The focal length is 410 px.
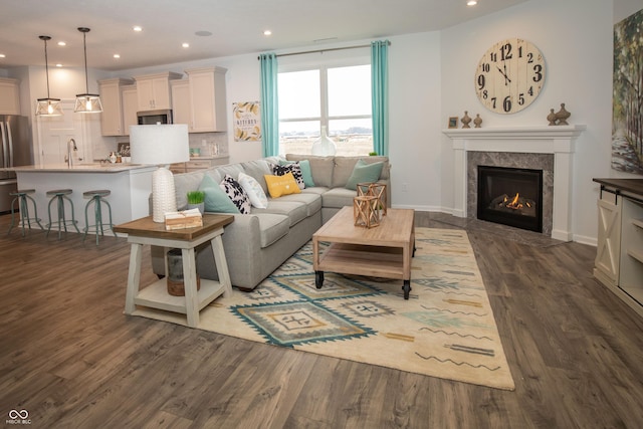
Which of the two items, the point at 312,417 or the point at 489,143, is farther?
the point at 489,143

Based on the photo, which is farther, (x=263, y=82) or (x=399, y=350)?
(x=263, y=82)

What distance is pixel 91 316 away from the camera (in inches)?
112

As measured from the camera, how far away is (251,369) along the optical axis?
218cm

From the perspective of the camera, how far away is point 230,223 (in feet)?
10.3

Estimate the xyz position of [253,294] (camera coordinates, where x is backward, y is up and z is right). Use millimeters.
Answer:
(-3176, -626, -528)

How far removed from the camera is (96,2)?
4.34m

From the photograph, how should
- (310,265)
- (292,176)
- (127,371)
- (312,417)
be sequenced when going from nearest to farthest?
(312,417) < (127,371) < (310,265) < (292,176)

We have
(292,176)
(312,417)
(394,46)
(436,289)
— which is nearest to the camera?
(312,417)

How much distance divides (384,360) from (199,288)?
1.50 m

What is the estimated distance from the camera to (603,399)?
185 cm

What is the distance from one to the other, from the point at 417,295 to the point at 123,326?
2.09 metres

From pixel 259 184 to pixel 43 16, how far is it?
3214 millimetres

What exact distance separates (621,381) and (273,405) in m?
1.67

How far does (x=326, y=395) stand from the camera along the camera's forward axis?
6.35 ft

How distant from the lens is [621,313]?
106 inches

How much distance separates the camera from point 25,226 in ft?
19.6

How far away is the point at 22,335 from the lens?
8.53 ft

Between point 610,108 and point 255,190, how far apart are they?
3.70 meters

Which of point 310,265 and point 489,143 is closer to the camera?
point 310,265

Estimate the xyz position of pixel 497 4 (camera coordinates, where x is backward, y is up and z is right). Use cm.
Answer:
(-489, 252, 211)

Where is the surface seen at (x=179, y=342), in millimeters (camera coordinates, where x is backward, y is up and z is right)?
(-2482, -777, -866)

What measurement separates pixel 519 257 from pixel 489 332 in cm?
178
